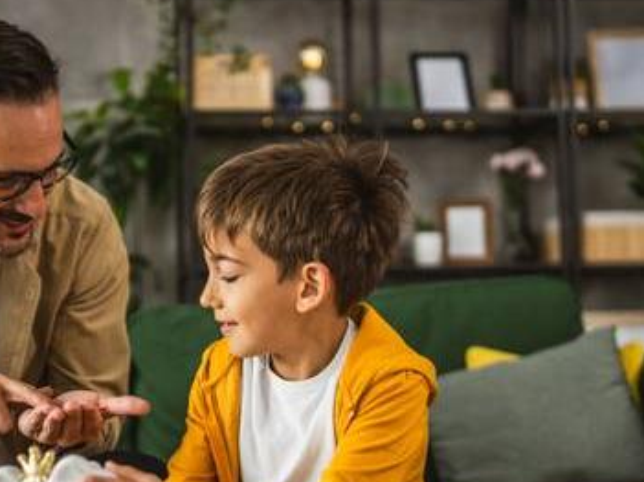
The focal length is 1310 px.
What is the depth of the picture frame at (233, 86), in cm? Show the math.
Edges: (192, 82), (273, 82)
Actual span ~ 27.6 cm
Span in the image = 273 - 192 = 81 px
Distance from the camera = focal length * actual span / span in the image = 1310 * 27.6 / 81 = 446.4 cm
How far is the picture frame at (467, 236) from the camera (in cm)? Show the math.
Edges: (467, 200), (467, 265)
Actual span ~ 23.2 cm
Span in the image = 265 - 200 = 65 px
Distance from the camera = focal length * actual span / span in the image = 1310 * 23.2 / 65 = 467.6 cm
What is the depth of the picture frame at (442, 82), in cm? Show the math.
Edges: (411, 81), (473, 81)
Actual span ~ 22.3 cm
Span in the image = 473 - 411 = 62 px
Distance from the camera = focal length * actual span / span in the image = 1310 * 22.3 / 62 = 471.2 cm
